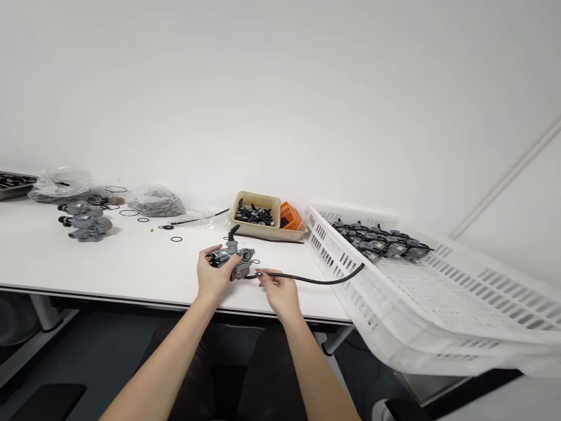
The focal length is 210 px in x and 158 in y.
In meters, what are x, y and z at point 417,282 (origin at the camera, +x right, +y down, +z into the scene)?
(0.384, 0.270, 0.631)

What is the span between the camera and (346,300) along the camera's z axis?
0.448 metres

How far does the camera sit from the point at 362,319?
1.285 feet

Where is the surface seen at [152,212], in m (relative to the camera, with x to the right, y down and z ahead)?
(-0.406, 0.008, 0.637)

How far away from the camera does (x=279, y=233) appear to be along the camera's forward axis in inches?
26.32

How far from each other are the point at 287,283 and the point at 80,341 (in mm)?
1162

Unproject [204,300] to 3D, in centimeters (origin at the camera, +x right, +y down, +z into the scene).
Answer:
(-12.1, 18.9, 31.5)

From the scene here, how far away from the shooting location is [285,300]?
0.351 m

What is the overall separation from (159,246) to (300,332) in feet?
1.405

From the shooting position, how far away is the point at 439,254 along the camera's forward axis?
0.744 metres

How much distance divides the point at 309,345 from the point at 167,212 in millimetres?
610

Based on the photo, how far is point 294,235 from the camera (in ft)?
2.257

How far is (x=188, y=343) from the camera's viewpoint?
0.268 m

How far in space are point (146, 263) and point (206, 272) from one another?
278mm

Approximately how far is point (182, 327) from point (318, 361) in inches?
8.12

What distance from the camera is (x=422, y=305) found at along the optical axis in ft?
1.698

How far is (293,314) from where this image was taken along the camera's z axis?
341mm
